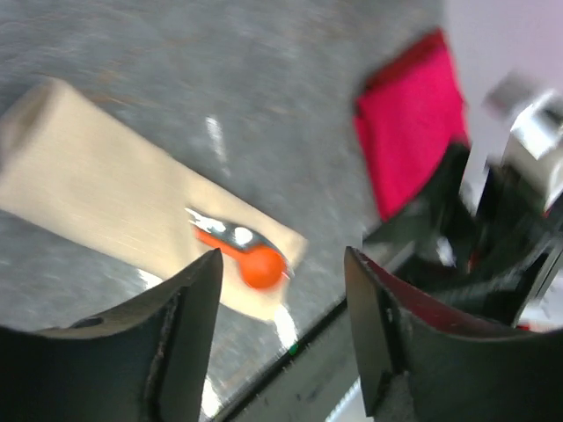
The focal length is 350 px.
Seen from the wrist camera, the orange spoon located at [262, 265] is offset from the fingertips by 2.1 cm left.
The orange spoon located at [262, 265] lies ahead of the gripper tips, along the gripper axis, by 8.8 cm.
